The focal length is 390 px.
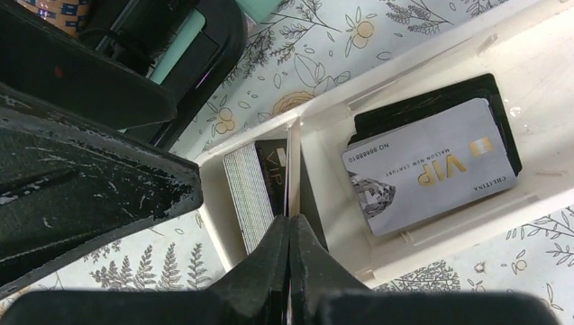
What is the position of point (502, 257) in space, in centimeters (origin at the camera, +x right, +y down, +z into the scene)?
(13.1, 5.8, 23.2)

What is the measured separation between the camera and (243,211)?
20.8 centimetres

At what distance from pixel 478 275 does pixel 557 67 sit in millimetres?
132

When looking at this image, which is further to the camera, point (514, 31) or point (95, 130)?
point (514, 31)

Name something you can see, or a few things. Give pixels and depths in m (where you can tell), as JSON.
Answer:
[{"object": "silver VIP card", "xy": [433, 167], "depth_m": 0.224}, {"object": "white tray", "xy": [537, 18]}, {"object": "gold card", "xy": [288, 162]}]

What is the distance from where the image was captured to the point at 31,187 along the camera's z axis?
0.317ft

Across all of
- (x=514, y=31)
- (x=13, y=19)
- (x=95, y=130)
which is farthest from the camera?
(x=514, y=31)

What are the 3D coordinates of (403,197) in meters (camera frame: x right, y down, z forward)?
(0.068, 0.021, 0.227)

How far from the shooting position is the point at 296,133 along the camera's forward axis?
0.16m

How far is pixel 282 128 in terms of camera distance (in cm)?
20.8

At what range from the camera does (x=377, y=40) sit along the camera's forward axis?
0.820 ft

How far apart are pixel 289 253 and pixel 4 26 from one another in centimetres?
13.1

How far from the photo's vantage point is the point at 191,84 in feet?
0.69

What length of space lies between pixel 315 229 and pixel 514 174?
119mm

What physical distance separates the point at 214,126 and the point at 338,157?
0.09 m

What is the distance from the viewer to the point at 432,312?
0.03m

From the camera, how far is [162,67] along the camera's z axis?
23.7 centimetres

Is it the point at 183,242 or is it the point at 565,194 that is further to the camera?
the point at 183,242
